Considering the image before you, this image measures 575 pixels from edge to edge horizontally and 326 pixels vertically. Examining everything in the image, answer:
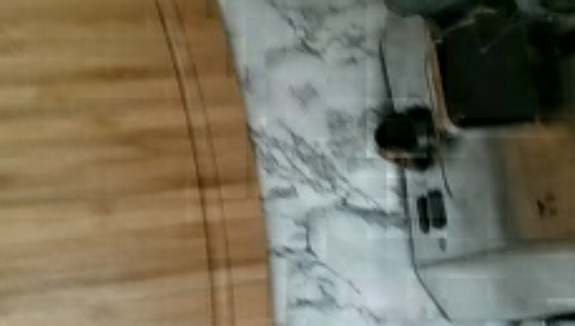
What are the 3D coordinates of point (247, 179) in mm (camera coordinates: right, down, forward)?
(-18, 7, 343)

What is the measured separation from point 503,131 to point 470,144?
1.06 inches

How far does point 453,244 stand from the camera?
0.963 feet

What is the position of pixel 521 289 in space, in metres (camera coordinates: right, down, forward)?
(0.079, 0.043, 0.260)

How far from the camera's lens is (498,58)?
0.718 ft

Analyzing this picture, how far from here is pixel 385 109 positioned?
37.8 centimetres

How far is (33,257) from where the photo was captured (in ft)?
1.05

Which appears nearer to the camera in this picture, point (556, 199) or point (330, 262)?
point (556, 199)

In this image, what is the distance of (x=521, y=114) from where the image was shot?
219 millimetres

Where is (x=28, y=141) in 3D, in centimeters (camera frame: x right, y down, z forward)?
(-10.8, -0.9, 33.1)

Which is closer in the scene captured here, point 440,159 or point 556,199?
point 556,199

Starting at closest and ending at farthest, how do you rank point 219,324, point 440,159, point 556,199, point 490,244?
1. point 556,199
2. point 490,244
3. point 440,159
4. point 219,324

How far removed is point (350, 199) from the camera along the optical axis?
0.37 meters

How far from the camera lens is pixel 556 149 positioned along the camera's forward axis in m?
0.22

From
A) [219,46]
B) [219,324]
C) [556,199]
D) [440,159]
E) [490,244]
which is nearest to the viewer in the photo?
[556,199]

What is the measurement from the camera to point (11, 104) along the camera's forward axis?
33.3 centimetres

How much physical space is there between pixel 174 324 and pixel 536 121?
0.575ft

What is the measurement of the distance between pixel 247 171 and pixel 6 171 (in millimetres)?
99

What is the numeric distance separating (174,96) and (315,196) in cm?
8.0

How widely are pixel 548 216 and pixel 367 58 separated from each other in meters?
0.17

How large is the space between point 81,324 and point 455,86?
0.613 feet

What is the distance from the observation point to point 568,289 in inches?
9.38
